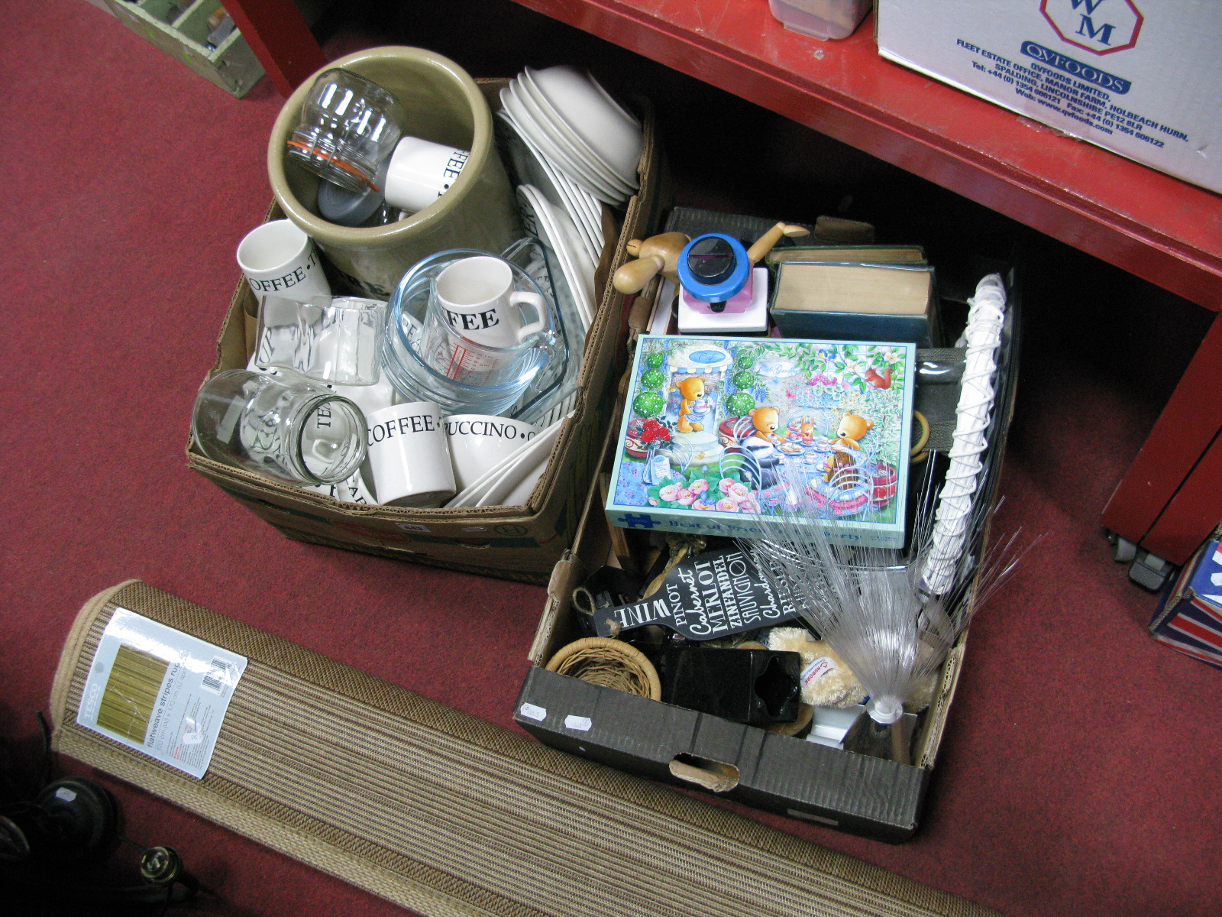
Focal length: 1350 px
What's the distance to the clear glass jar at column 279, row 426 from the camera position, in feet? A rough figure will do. About 5 feet.
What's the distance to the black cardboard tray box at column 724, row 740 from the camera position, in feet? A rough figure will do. About 4 feet.
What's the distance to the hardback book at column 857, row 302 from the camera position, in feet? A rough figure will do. About 4 feet.
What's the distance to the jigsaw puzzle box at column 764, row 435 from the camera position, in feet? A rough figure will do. About 4 feet.
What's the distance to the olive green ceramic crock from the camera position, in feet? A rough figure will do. About 5 feet.
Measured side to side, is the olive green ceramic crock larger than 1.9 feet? No.
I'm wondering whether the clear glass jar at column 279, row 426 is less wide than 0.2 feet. No.
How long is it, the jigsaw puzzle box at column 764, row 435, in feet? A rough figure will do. About 1 foot.
